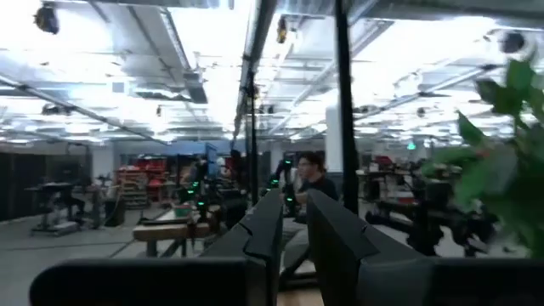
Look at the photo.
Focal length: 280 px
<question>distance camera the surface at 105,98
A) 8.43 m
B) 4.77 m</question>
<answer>B</answer>
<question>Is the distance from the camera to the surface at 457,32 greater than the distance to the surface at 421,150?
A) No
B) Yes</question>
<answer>A</answer>
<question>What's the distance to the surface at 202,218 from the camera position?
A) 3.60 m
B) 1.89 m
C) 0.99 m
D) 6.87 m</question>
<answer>B</answer>
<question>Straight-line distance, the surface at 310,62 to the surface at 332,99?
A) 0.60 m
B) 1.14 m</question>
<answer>B</answer>
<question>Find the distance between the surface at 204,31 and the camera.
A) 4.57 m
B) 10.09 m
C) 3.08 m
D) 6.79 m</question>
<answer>C</answer>
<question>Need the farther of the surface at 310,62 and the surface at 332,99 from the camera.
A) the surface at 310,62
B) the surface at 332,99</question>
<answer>B</answer>
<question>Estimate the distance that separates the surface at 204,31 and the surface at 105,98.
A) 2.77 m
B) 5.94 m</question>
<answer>A</answer>
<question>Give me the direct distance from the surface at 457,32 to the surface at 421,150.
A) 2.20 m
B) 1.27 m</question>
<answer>A</answer>
